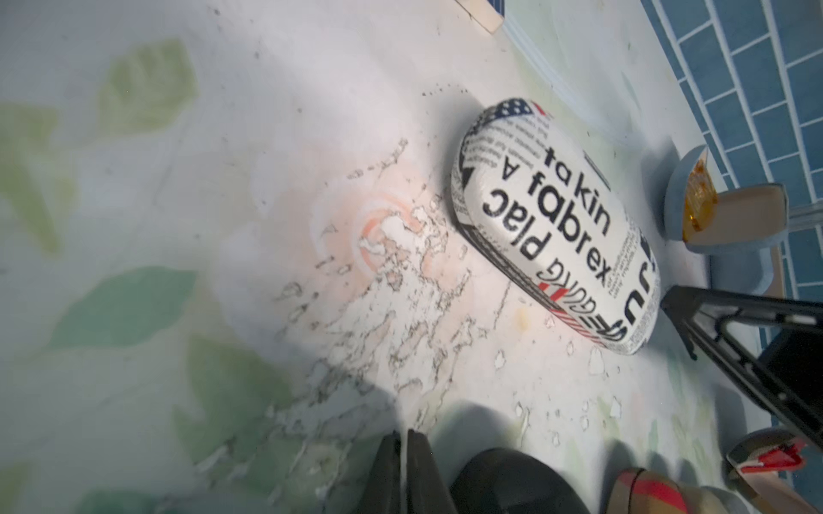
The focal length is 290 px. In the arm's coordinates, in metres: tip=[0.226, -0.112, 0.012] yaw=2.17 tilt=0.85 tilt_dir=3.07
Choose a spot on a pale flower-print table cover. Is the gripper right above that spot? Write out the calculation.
Pale flower-print table cover: at (255, 307)
Spot straight below the gripper: (394, 431)
Offset right in the picture ≈ -0.046 m
Offset up in the picture ≈ 0.040 m
Picture right, in the arm's axes = (cos(yaw), sin(yaw)) = (cos(2.17), sin(2.17)) = (-0.564, 0.826)
Picture up, in the arm's axes = (-sin(yaw), cos(yaw)) = (-0.826, -0.564)
Move = offset right × picture right + offset up × picture up = -0.046 × (-0.564, 0.826) + 0.040 × (-0.826, -0.564) = (-0.007, -0.061) m
New position = tip + move = (0.226, -0.112) + (-0.007, -0.061) = (0.219, -0.173) m
Distance to move = √((-0.007)² + (-0.061)²) = 0.061 m
Lined up (within 0.02 m)? 0.061 ≥ 0.02, so no
